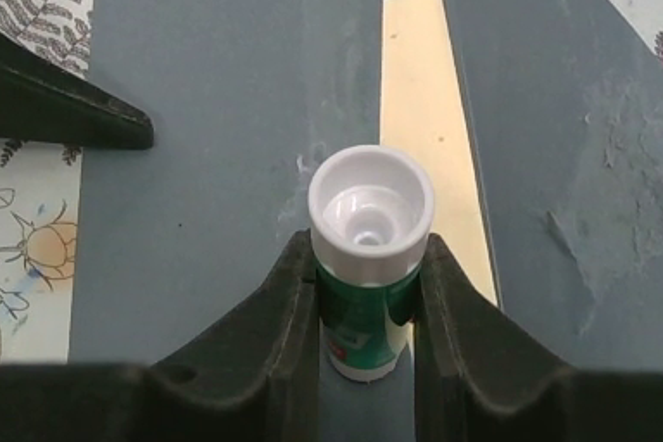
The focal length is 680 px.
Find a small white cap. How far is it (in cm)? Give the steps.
Position in the image: (372, 199)
Opposite edges: (371, 145), (371, 285)
Size in the image = 285 - 145 = 140 px
Real size: about 2.2 cm
Depth = focal length * real size / size in the image = 680 * 2.2 / 140 = 10.7 cm
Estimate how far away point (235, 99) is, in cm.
19.4
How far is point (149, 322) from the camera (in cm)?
17.3
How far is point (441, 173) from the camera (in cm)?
18.2
